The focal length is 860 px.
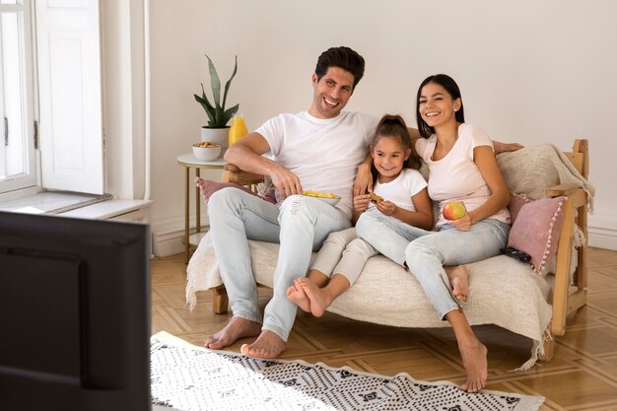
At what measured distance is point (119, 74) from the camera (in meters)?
4.35

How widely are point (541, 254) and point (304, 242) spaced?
0.86 m

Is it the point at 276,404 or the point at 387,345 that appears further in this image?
the point at 387,345

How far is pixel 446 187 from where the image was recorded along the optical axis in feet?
11.2

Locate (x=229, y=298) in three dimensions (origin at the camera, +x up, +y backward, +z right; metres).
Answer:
(-0.37, -3.42, -0.31)

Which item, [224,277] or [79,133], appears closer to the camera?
[224,277]

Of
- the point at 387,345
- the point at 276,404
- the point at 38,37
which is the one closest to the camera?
the point at 276,404

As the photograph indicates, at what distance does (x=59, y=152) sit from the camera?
4.40m

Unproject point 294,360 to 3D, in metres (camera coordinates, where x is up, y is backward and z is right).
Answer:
(-0.56, -3.12, -0.05)

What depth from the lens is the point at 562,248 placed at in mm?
3135

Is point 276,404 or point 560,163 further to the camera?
point 560,163

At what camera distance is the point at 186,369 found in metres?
3.03

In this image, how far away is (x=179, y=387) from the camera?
2.88 meters

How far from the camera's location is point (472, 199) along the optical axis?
3.38 m

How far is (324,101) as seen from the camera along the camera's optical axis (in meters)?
3.61

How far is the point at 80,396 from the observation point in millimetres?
1004

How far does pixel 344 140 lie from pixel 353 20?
1.76 metres

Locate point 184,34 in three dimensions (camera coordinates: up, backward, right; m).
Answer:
(0.93, -4.66, -0.67)

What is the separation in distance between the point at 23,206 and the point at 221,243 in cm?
132

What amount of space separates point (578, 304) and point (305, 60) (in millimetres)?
2298

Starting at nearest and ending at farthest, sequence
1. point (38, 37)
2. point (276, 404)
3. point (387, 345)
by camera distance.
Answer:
point (276, 404), point (387, 345), point (38, 37)

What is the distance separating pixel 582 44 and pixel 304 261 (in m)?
2.50

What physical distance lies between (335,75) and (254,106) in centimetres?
159
